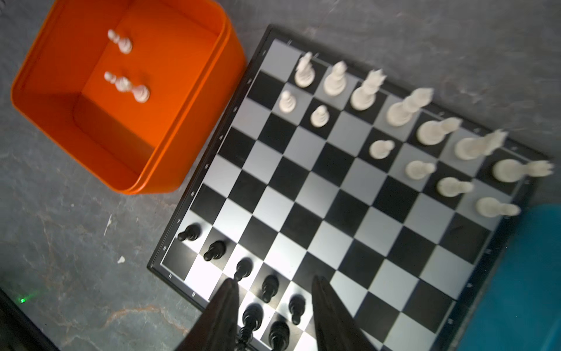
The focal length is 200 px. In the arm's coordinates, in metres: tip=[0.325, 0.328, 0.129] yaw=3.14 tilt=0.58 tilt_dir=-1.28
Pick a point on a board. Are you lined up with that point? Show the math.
Board: at (304, 213)
Going straight down, the gripper lands at: (290, 238)
Offset right in the image ≈ 0.013 m
Offset up in the image ≈ 0.023 m
Image right, in the arm's axes = (cos(yaw), sin(yaw)) = (cos(3.14), sin(3.14)) = (-1.000, 0.002)
Image up, in the arm's axes = (-sin(yaw), cos(yaw)) = (-0.002, -1.000)
Move = offset right × image right + offset up × image up = 0.013 × (-1.000, 0.002) + 0.023 × (-0.002, -1.000) = (-0.013, -0.023) m
New position = tip + move = (0.325, 0.328) + (-0.013, -0.023) = (0.312, 0.305) m
Length of the move = √((-0.013)² + (-0.023)²) = 0.026 m
Lined up (within 0.02 m)? 0.026 ≥ 0.02, so no
